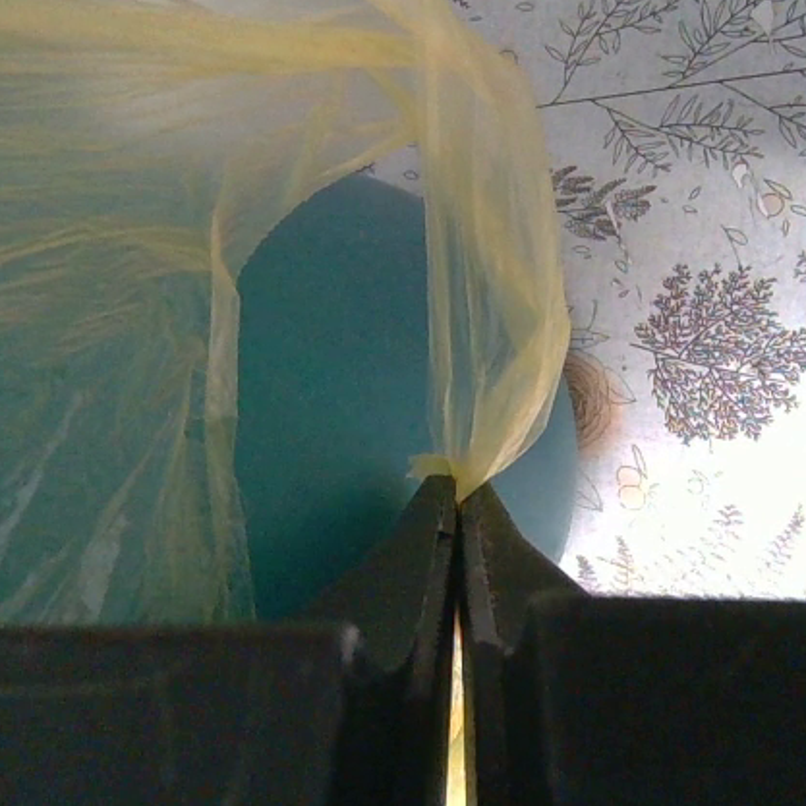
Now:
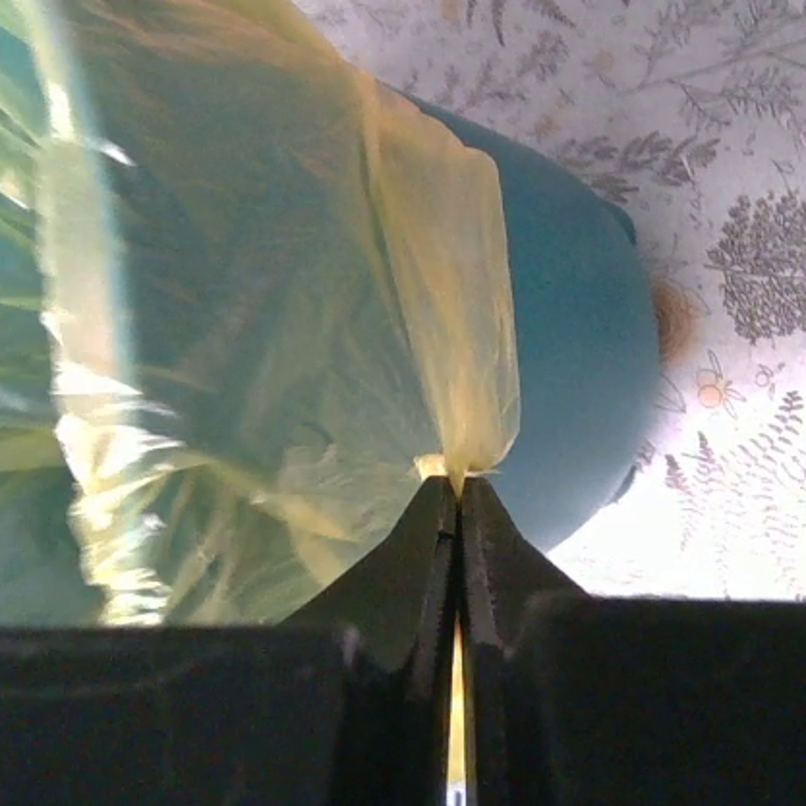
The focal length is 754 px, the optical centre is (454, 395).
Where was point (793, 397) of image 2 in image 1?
[731, 511]
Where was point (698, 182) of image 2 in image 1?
[626, 239]
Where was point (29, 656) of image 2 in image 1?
on the gripper
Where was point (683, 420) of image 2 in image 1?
[599, 520]
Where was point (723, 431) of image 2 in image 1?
[647, 539]
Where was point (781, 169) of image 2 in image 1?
[732, 237]
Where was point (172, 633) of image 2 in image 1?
on the gripper
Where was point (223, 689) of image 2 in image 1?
on the gripper
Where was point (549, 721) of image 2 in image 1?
on the gripper
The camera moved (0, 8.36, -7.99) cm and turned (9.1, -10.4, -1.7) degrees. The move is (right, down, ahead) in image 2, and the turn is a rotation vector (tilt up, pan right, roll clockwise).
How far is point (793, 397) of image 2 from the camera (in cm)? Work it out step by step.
Match in image 1: (731, 511)
Lens distortion: small
With the camera's turn undone = (731, 511) rotated by (-9.1, 10.4, 1.7) degrees = (910, 667)
Disparity in y = 667 − 397 = 270 px
Pixels from centre = 667 − 395 = 272 px
Depth = (focal length × move down − pixels from centre × move ahead) / disparity = (754 × 8.36 − 272 × (-7.99)) / 270 = (6303.44 − (-2173.28)) / 270 = 8476.72 / 270 = 31.4 cm
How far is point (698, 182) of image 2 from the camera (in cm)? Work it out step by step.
Match in image 1: (626, 239)
Lens distortion: small
With the camera's turn undone = (626, 239) rotated by (-9.1, 10.4, 1.7) degrees = (776, 363)
Disparity in y = 363 − 182 = 181 px
Pixels from centre = 363 − 395 = -32 px
Depth = (focal length × move down − pixels from centre × move ahead) / disparity = (754 × 8.36 − (-32) × (-7.99)) / 181 = (6303.44 − 255.68) / 181 = 6047.76 / 181 = 33.4 cm
